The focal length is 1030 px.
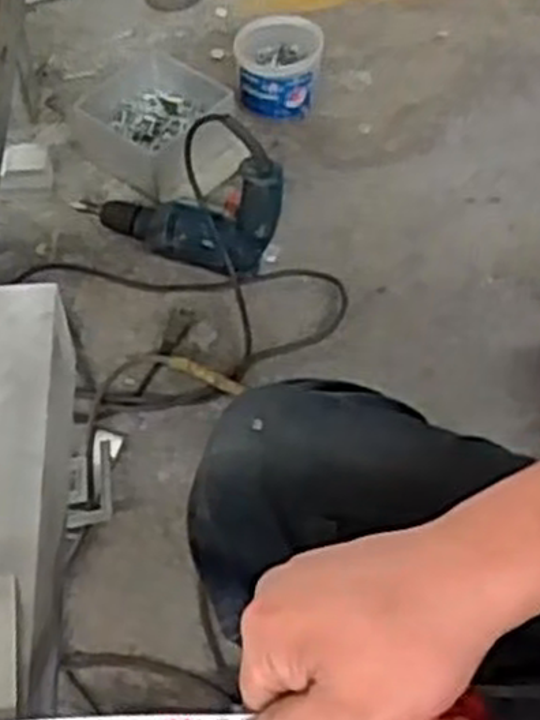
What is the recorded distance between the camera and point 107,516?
106.0 centimetres

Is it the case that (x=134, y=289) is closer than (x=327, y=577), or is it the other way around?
(x=327, y=577)

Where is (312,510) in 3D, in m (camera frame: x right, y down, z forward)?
(0.022, 0.079, 0.536)

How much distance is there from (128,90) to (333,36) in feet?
1.132

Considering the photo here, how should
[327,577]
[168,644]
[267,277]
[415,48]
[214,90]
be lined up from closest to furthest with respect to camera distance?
[327,577] < [168,644] < [267,277] < [214,90] < [415,48]

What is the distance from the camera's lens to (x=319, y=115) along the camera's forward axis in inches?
57.80

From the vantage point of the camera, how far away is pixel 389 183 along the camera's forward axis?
1399 mm

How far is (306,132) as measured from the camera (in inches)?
56.90

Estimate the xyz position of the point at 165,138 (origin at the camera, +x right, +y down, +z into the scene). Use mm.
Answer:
(-141, -297, 1392)

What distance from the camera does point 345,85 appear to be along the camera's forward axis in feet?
5.093

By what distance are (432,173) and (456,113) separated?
0.457 ft

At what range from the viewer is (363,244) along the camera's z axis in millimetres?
1321

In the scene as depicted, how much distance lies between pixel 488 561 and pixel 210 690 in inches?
25.49

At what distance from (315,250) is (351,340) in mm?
144

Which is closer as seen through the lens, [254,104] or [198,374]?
[198,374]

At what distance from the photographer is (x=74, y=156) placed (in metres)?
1.412

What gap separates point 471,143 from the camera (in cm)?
146.3

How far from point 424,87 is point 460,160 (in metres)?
0.181

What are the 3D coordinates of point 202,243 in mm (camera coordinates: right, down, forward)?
(-82, -140, 1245)

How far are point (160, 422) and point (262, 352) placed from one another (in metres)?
0.153

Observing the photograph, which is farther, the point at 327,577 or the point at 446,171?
the point at 446,171

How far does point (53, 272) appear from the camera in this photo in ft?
4.166

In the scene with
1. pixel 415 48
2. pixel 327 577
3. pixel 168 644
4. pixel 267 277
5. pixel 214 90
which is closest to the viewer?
pixel 327 577
